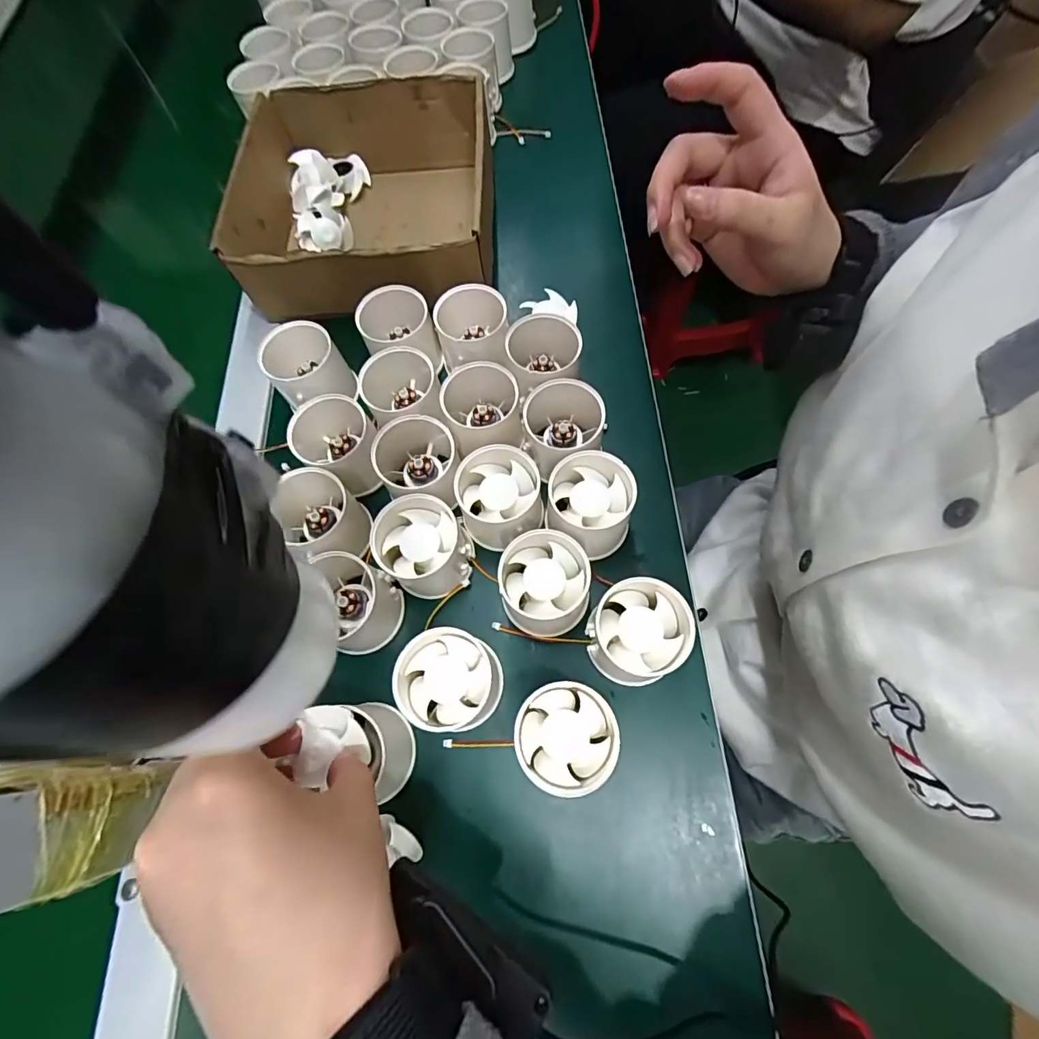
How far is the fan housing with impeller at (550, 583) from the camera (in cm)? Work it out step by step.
Edges: (544, 528), (544, 637)
Real size ~ 6.6 cm
Apparent size = 637 - 528 = 109 px
Focal length ~ 490 px
Distance = focal length * real size / apparent size = 490 * 6.6 / 109 = 29.7 cm
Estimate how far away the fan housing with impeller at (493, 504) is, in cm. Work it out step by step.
Edges: (500, 444), (500, 552)
Real size ~ 6.9 cm
Apparent size = 552 - 444 = 108 px
Distance = focal length * real size / apparent size = 490 * 6.9 / 108 = 31.3 cm
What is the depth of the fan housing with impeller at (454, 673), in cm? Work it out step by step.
Edges: (392, 679), (503, 679)
Real size ~ 6.4 cm
Apparent size = 503 - 392 = 111 px
Distance = focal length * real size / apparent size = 490 * 6.4 / 111 = 28.3 cm
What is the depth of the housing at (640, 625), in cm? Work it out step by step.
Edges: (585, 631), (695, 631)
Real size ~ 6.3 cm
Apparent size = 695 - 585 = 110 px
Distance = focal length * real size / apparent size = 490 * 6.3 / 110 = 28.1 cm
